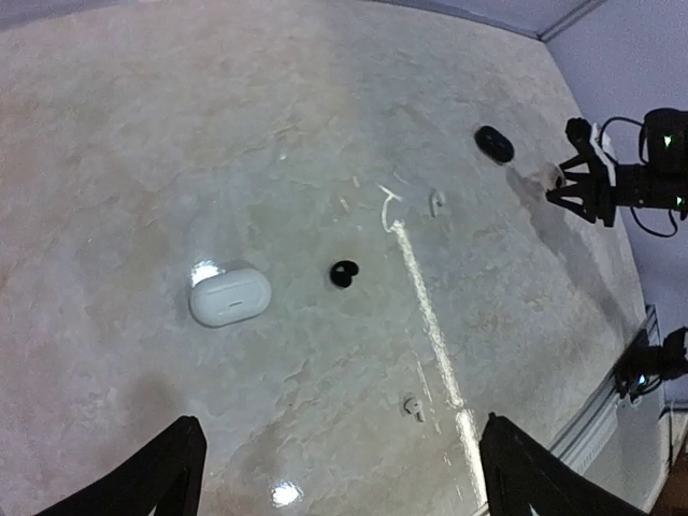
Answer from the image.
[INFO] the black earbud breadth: 2.6 cm.
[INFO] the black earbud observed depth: 33.7 cm.
